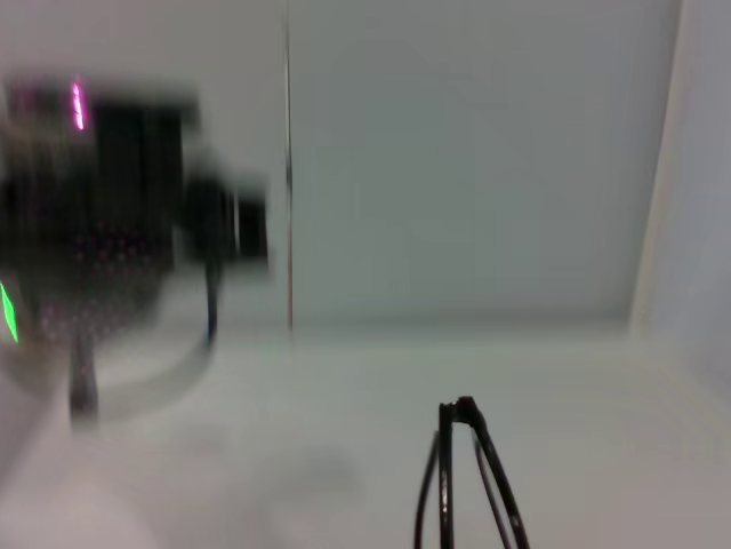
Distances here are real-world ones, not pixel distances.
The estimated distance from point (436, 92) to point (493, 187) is 131 mm.
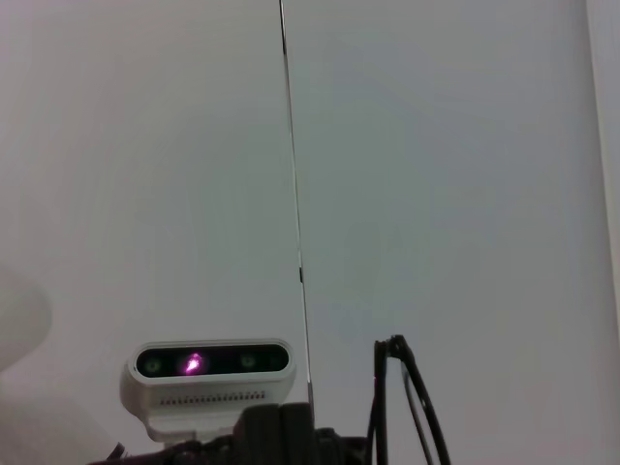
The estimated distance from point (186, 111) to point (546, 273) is 548 mm.
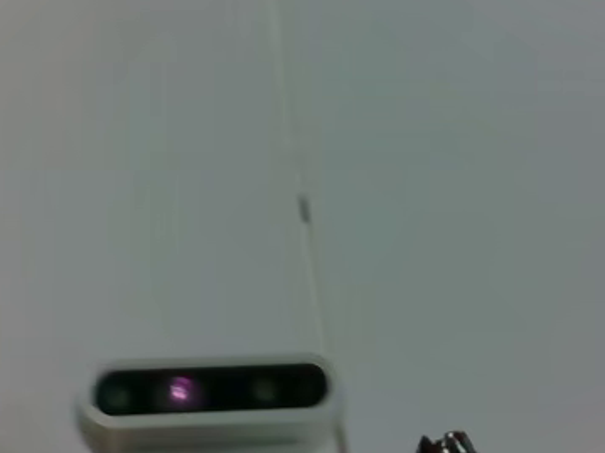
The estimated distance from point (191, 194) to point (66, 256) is 95 mm.
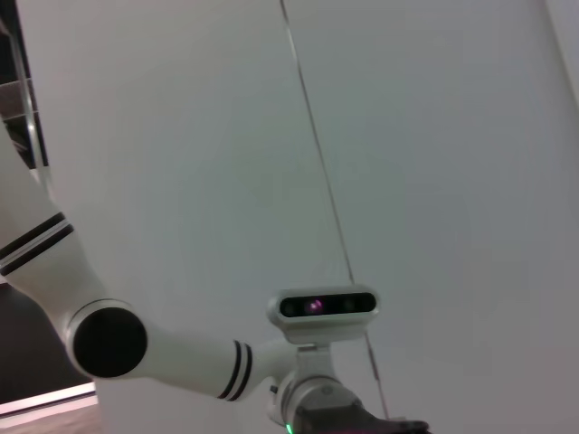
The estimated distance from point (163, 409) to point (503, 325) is 549 mm.
